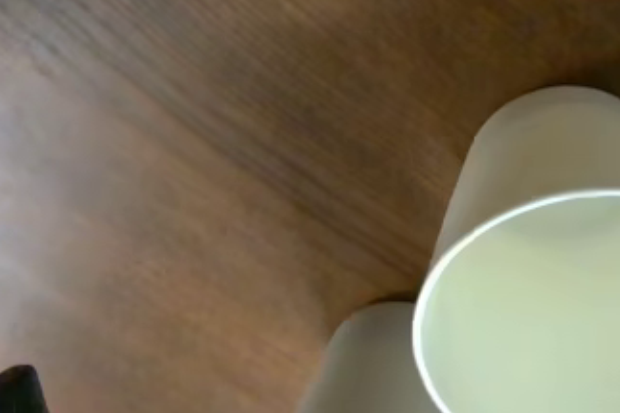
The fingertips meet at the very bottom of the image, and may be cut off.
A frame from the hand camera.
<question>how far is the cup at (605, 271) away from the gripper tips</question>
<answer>about 120mm</answer>
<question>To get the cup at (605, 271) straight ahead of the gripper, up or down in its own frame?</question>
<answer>down</answer>
